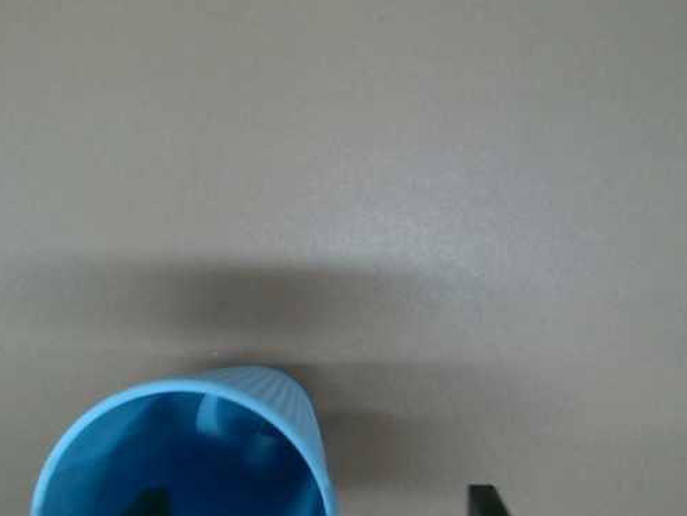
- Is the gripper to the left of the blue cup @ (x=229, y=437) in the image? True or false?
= false
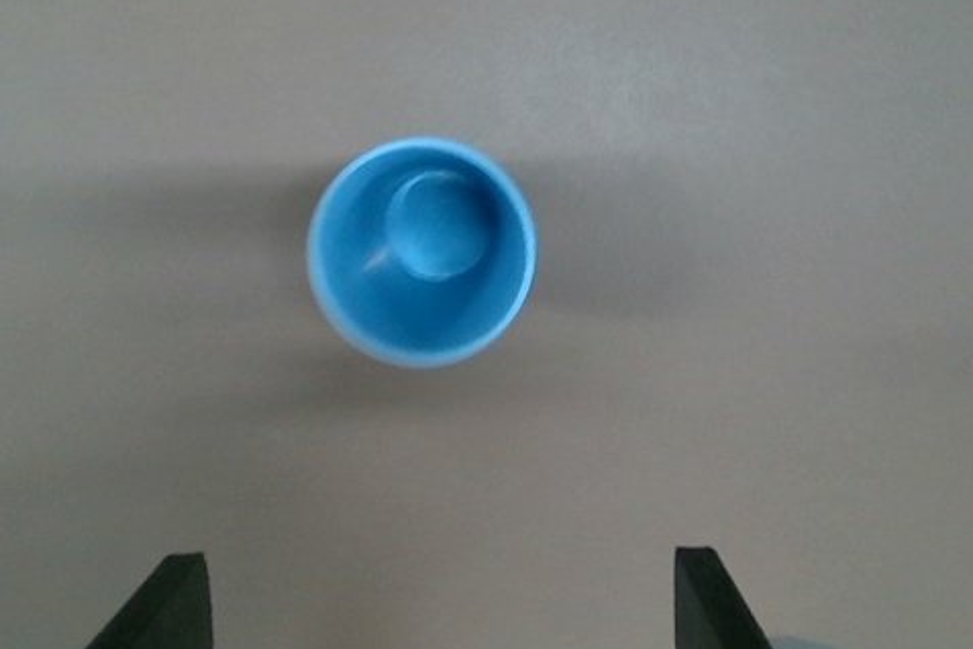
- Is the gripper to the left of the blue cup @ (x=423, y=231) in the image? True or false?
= false
